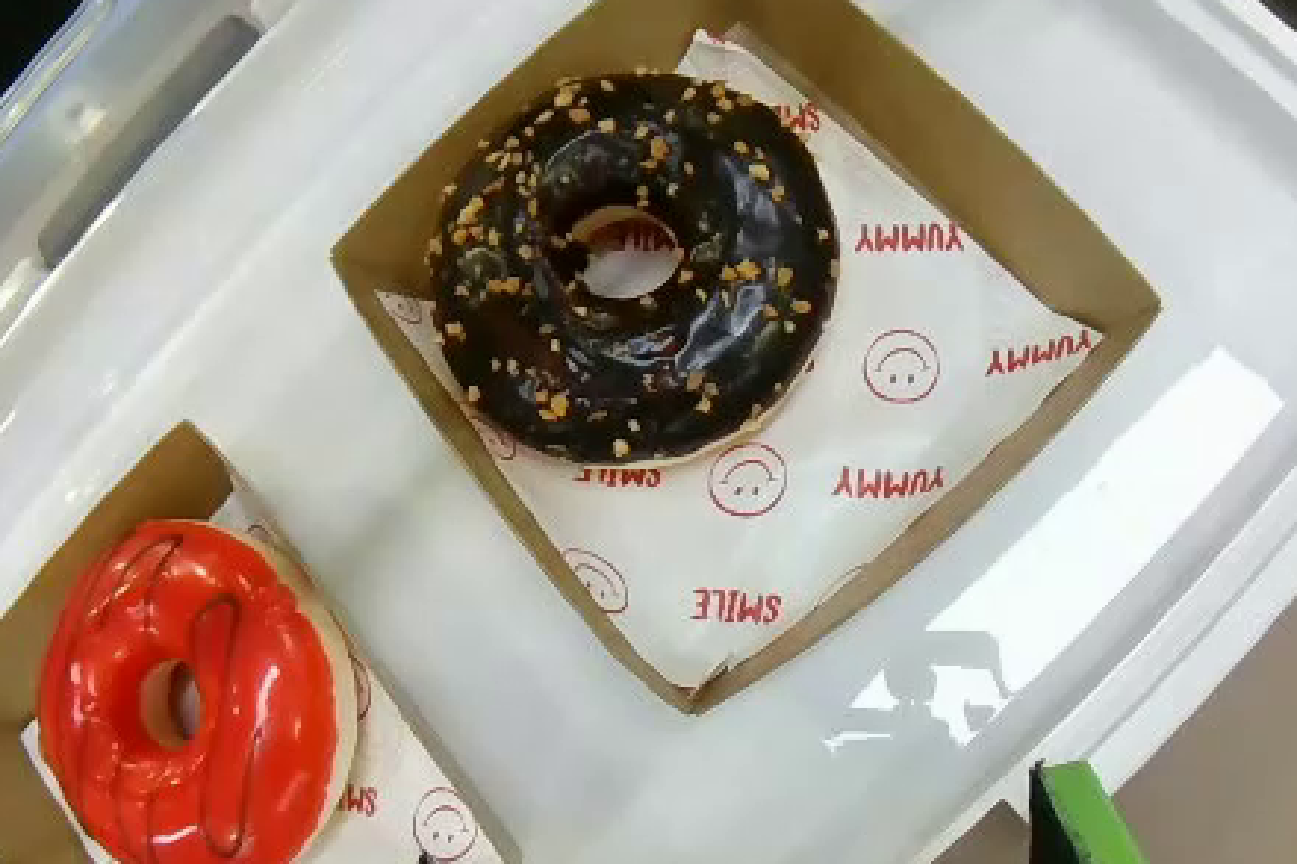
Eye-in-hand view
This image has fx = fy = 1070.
How wide is the chocolate donut at (x=593, y=378) where the fingers would close on it?
Options: 1.9cm | 4.1cm | 19.3cm | 8.8cm

8.8cm

How far do you reckon the chocolate donut at (x=593, y=378) is from the red glazed donut at (x=207, y=809)?
Options: 13.4cm | 36.9cm | 22.3cm

13.4cm

